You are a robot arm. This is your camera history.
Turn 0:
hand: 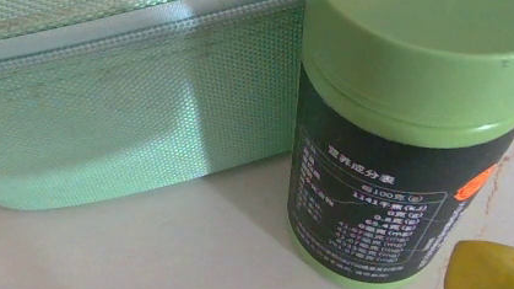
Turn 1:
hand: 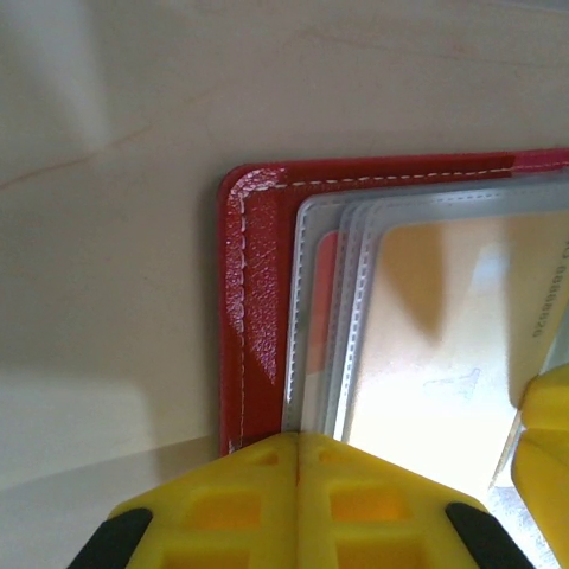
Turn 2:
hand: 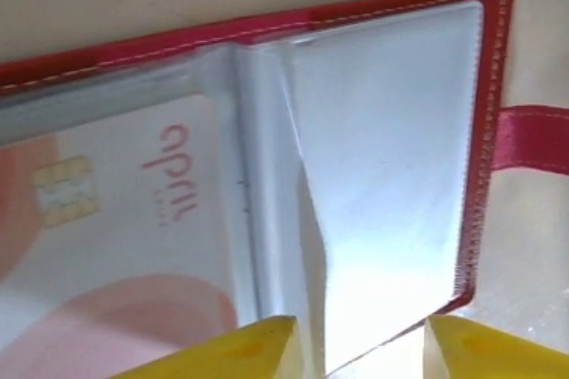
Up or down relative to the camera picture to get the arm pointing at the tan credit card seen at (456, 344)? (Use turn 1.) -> up
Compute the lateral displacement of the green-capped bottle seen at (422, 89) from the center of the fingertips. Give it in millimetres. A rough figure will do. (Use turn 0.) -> 37 to the right
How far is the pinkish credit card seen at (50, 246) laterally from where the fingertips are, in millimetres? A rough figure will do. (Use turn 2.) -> 53 to the left
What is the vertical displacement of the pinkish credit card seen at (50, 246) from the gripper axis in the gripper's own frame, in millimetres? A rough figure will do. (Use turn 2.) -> 10 up
